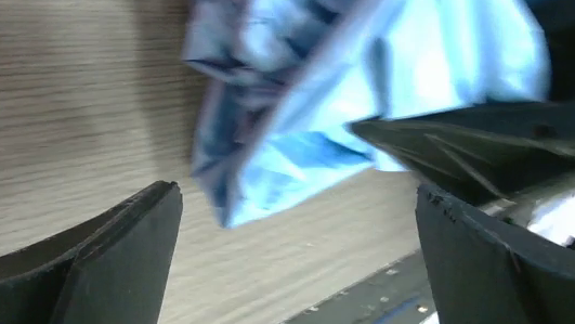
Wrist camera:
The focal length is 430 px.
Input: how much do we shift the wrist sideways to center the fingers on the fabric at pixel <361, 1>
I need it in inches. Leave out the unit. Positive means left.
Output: -0.8
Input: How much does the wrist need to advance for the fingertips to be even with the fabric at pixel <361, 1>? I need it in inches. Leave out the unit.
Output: 1.3
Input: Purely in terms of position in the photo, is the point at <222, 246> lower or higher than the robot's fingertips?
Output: lower
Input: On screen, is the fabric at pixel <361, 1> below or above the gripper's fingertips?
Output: above
